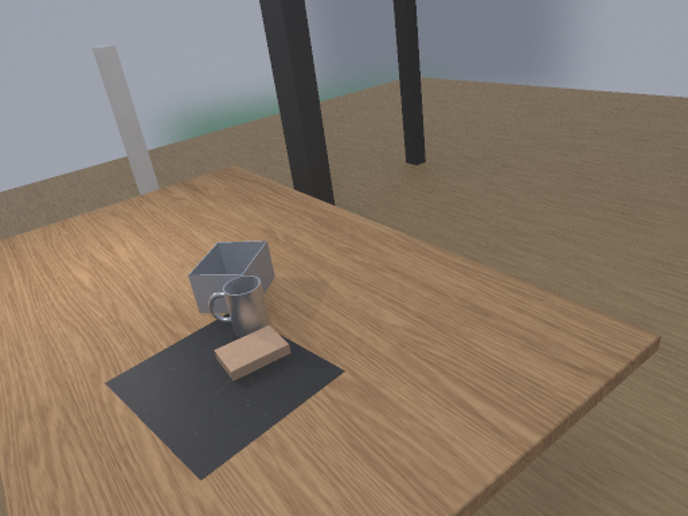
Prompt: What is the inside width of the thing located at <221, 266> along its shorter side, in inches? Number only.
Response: 4.3

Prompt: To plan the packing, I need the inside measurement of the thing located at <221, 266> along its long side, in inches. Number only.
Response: 5.3

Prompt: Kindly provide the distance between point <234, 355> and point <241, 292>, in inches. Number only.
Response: 5.5

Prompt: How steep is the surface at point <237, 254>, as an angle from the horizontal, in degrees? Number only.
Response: 90

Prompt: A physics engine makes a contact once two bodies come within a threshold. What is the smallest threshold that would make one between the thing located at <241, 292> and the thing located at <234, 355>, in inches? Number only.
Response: 0.3

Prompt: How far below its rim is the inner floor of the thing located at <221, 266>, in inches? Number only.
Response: 3.3

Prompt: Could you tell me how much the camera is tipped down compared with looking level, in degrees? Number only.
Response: 28

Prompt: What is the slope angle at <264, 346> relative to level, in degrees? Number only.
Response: 1

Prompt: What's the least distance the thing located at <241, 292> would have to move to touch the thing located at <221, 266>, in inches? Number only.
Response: 0.7

